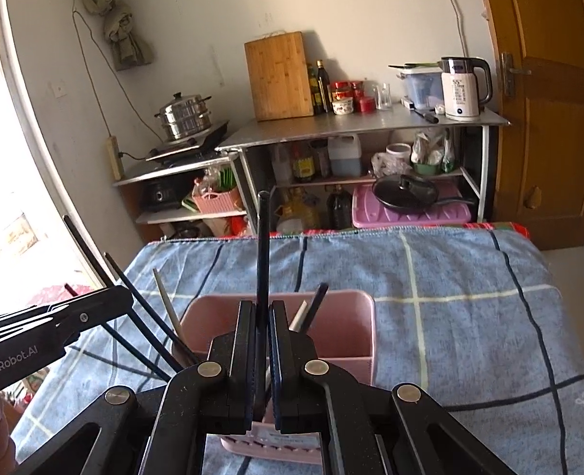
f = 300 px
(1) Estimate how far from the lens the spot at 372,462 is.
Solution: 47 millimeters.
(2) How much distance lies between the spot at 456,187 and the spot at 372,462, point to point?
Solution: 1511 millimeters.
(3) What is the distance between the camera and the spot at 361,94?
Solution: 1304 millimeters.
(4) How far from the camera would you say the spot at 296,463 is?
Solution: 223 millimeters.
